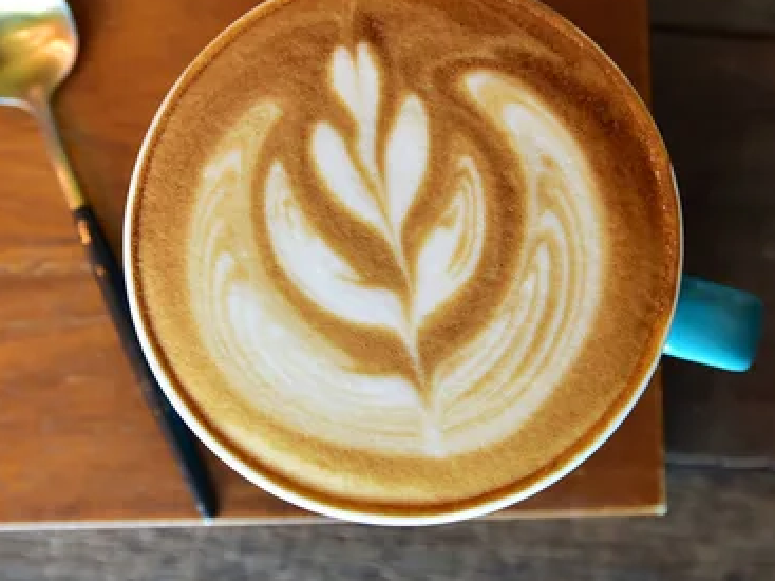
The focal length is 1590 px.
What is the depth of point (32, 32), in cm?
33.1
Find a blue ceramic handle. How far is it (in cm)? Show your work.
Position in the image: (714, 326)
Endpoints: (676, 311), (759, 341)
Size in the image = √((759 − 676)² + (341 − 311)²) = 88 px
Physical size ≈ 1.7 cm
Depth = focal length × physical size / size in the image = 1590 × 1.7 / 88 = 30.7 cm
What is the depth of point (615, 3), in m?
0.337
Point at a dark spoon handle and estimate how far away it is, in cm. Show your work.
Position in the image: (140, 364)
Endpoints: (79, 208), (212, 516)
Size in the image = √((212 − 79)² + (516 − 208)²) = 335 px
Physical size ≈ 6.7 cm
Depth = focal length × physical size / size in the image = 1590 × 6.7 / 335 = 31.8 cm
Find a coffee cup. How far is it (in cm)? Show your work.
Position in the image: (414, 246)
Endpoints: (136, 176), (757, 341)
Size in the image = √((757 − 136)² + (341 − 176)²) = 643 px
Physical size ≈ 12.0 cm
Depth = focal length × physical size / size in the image = 1590 × 12.0 / 643 = 29.7 cm
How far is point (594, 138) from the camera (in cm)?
30.1
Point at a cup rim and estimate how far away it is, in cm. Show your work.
Position in the image: (267, 476)
Endpoints: (199, 53), (554, 480)
Size in the image = √((554 − 199)² + (480 − 53)²) = 555 px
Physical size ≈ 10.1 cm
Depth = focal length × physical size / size in the image = 1590 × 10.1 / 555 = 28.9 cm
